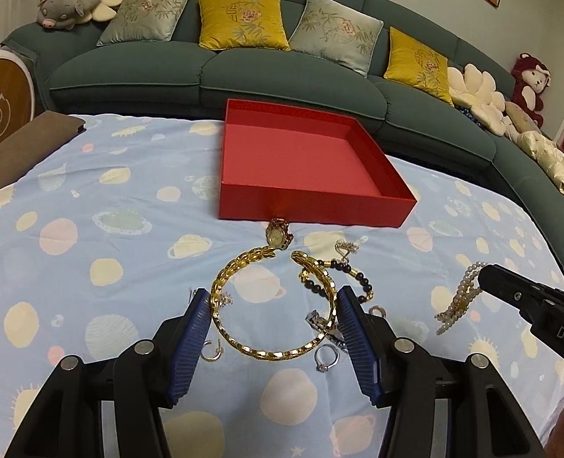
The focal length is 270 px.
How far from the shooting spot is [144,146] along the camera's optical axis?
34.8 cm

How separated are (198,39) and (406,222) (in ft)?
4.191

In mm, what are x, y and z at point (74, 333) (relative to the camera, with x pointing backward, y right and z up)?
(-164, -173, -88)

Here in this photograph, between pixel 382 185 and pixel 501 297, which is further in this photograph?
pixel 382 185

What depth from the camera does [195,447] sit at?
0.136 m

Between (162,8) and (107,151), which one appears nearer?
(107,151)

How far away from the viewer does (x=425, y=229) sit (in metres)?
0.361

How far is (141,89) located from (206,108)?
26.2cm

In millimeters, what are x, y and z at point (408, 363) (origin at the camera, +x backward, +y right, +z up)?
(-65, 37, -39)

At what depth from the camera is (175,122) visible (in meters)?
0.411

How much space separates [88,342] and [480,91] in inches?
78.41

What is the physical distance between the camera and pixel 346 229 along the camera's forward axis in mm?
313

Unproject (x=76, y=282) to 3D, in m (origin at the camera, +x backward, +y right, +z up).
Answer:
(-0.195, -0.191, -0.051)

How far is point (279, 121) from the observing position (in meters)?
0.455

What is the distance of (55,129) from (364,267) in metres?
0.539

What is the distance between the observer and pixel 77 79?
713 millimetres

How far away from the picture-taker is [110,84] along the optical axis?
0.753 m

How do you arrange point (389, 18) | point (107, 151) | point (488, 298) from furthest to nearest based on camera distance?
1. point (389, 18)
2. point (107, 151)
3. point (488, 298)

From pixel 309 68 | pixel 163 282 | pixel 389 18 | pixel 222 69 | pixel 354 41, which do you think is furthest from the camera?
pixel 389 18

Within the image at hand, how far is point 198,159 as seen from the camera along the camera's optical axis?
14.14 inches

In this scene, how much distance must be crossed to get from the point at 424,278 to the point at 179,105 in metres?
0.970

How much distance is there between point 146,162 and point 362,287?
316mm

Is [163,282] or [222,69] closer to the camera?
[163,282]
